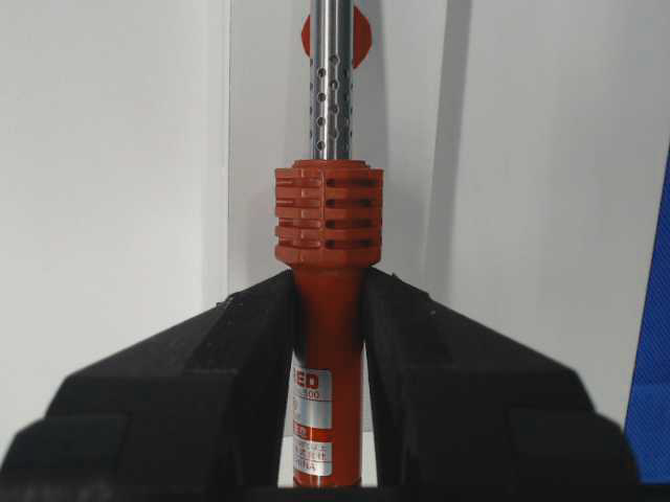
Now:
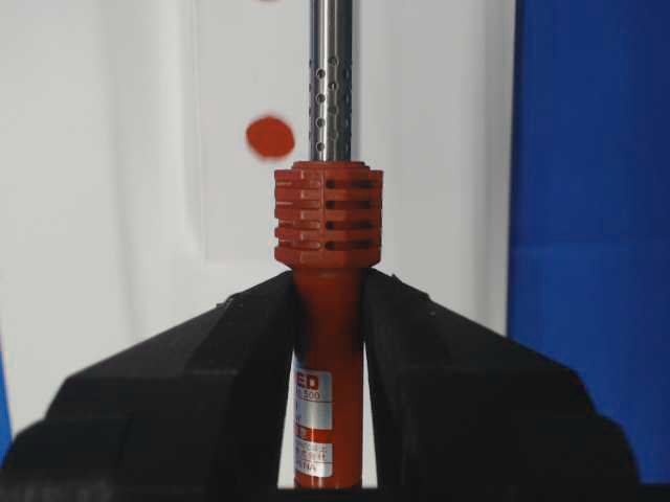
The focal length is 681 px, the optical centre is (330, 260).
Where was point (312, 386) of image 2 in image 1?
moved
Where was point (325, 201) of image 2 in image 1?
moved
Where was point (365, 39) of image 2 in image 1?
[462, 113]
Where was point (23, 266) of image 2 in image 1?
out of view
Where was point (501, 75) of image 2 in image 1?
[645, 164]
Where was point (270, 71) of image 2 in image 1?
hidden
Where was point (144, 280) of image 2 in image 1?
hidden
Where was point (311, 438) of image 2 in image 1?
moved
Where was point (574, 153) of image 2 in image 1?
out of view
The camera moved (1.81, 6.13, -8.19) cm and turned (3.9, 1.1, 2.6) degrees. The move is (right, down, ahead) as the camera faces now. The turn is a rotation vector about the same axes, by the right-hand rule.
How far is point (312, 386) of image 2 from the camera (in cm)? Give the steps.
In image 1: it moved, so can't triangulate
Depth ≈ 15.5 cm
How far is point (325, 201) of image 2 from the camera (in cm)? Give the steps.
In image 1: it moved, so can't triangulate
Depth ≈ 14.7 cm
